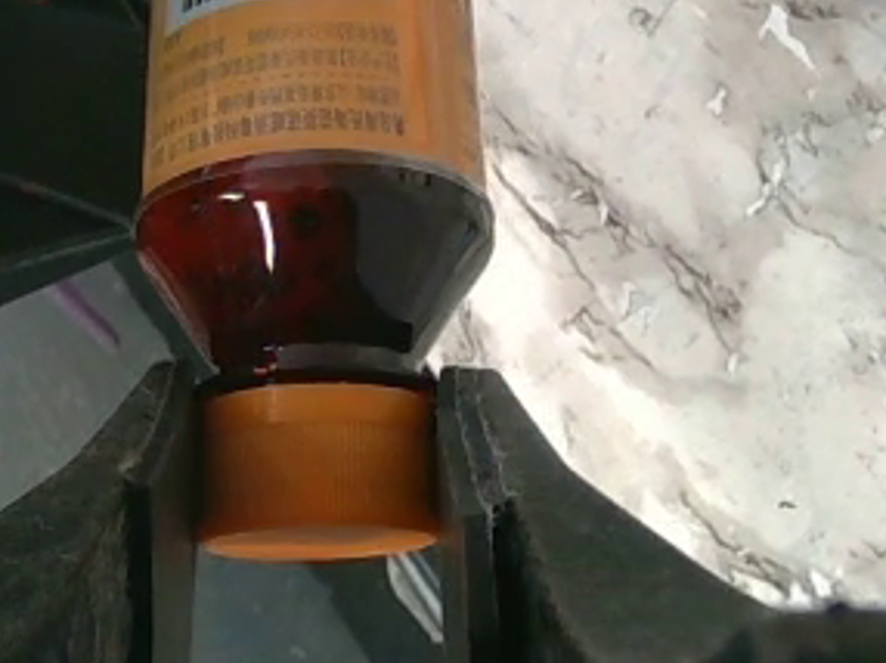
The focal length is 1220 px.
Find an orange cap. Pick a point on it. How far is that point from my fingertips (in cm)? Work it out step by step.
Where the fingertips would meet: pixel (327, 378), depth ≈ 14.9 cm
Orange cap: pixel (317, 466), depth ≈ 11.7 cm
Forward = object depth - fingertip depth = 11.7 - 14.9 = -3.2 cm
Right of the fingertips ≈ 0.0 cm
Down from the fingertips ≈ 0.5 cm
Total distance = √(forward² + right² + down²) = √((-3.2)² + 0.0² + 0.5²) = 3.2 cm
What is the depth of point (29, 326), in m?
0.60
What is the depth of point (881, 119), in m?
0.29
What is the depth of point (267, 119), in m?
0.14
